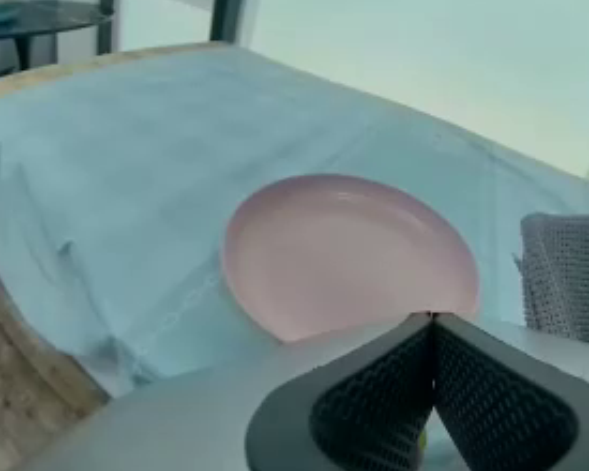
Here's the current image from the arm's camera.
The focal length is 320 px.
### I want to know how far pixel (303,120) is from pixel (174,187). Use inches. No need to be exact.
12

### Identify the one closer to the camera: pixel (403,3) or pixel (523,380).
pixel (523,380)

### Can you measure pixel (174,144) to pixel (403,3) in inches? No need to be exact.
36

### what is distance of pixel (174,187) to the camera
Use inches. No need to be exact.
16

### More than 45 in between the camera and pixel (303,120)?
No

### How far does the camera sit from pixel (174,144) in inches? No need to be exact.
18

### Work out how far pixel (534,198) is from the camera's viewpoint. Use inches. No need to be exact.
19

